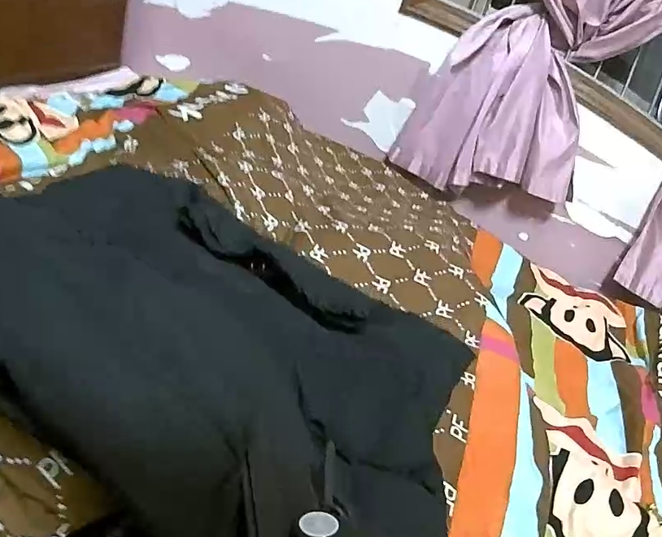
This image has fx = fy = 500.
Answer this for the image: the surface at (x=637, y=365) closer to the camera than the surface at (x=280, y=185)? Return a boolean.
false
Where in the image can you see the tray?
I can't see the tray here.
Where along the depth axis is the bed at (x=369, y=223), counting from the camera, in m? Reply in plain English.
Its depth is about 0.890 m.
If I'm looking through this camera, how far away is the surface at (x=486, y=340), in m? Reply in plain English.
Close to 0.697 m.
